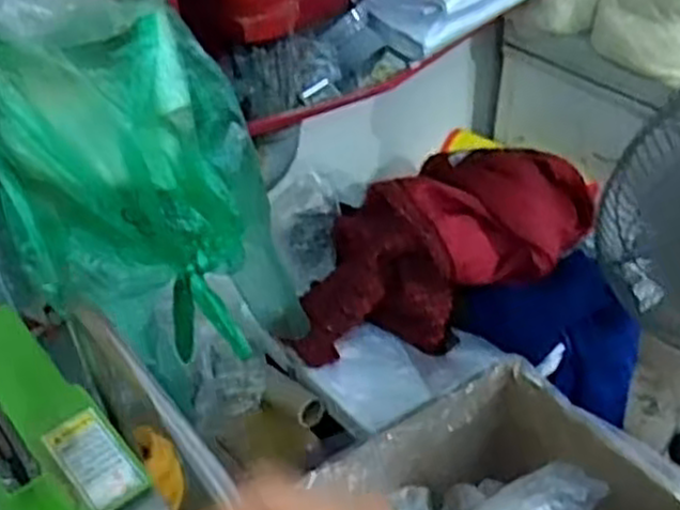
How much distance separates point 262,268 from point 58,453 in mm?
554

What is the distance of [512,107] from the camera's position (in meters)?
1.35

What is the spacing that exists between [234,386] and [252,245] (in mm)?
209

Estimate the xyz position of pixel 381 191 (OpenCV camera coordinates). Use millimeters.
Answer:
(56, -87, 1140)

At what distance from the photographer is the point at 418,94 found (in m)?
1.36

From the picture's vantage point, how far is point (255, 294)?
101.5 cm

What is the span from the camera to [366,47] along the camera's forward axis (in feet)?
3.47

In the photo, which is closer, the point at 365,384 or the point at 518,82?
the point at 365,384

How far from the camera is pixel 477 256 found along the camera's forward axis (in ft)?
3.65

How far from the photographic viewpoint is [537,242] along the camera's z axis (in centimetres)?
112.7

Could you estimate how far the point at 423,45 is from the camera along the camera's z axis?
3.466 ft

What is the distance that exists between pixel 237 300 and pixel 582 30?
2.065 feet

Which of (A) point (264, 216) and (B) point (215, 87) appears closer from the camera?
(B) point (215, 87)

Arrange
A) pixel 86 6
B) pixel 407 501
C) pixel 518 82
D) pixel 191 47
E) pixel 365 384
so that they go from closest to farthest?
1. pixel 86 6
2. pixel 191 47
3. pixel 407 501
4. pixel 365 384
5. pixel 518 82

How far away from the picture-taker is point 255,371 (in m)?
1.09

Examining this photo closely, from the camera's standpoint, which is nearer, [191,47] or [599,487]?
[191,47]

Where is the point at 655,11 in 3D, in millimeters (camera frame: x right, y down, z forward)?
(405, -312, 1092)

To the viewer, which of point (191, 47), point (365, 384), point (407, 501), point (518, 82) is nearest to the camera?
point (191, 47)

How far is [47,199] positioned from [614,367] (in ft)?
2.60

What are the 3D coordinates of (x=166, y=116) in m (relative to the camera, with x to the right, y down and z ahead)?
(-0.170, -0.135, 0.789)

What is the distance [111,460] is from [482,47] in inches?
43.87

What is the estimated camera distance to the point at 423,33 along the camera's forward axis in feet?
3.47

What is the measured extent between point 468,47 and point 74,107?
0.83m
